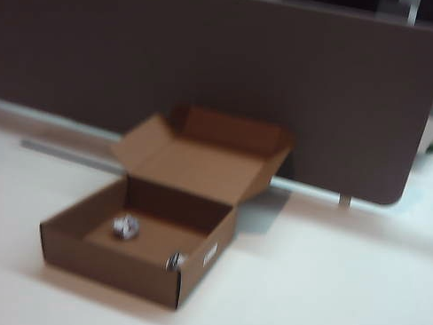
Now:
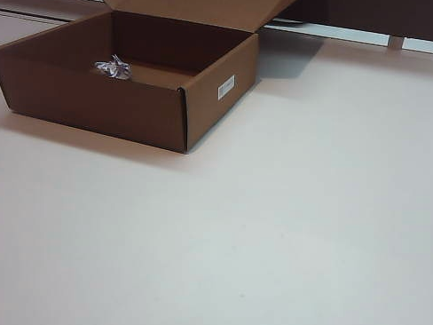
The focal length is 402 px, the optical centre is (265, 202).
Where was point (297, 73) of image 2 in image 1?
[267, 229]
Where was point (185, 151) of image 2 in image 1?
[176, 309]
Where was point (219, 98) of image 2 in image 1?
[204, 263]
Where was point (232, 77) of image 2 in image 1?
[215, 245]
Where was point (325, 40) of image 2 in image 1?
[291, 194]
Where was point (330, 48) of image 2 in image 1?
[294, 203]
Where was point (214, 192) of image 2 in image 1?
out of view
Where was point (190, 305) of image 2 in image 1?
out of view
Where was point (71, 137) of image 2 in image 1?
[91, 291]
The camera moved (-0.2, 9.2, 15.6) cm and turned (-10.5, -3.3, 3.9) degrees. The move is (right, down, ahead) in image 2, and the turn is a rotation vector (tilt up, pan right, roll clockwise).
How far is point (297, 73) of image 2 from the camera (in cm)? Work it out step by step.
Same point in image 1: (267, 229)
Lens distortion: small
With the camera's turn undone = (267, 229) rotated by (10.5, 3.3, -3.9) degrees = (290, 154)
Disparity in y = 154 - 73 = 81 px
Pixels from centre = 154 - 202 = -48 px
Depth = (focal length * move down - pixels from centre * move ahead) / disparity = (402 * 9.2 - (-48) * 15.6) / 81 = (3698.4 - (-748.8)) / 81 = 4447.2 / 81 = 54.9 cm
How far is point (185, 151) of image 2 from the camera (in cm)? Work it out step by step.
Same point in image 1: (176, 309)
Lens distortion: small
With the camera's turn undone = (176, 309) rotated by (10.5, 3.3, -3.9) degrees = (207, 237)
Disparity in y = 237 - 151 = 86 px
Pixels from centre = 237 - 202 = 35 px
Depth = (focal length * move down - pixels from centre * move ahead) / disparity = (402 * 9.2 - 35 * 15.6) / 86 = (3698.4 - 546) / 86 = 3152.4 / 86 = 36.7 cm
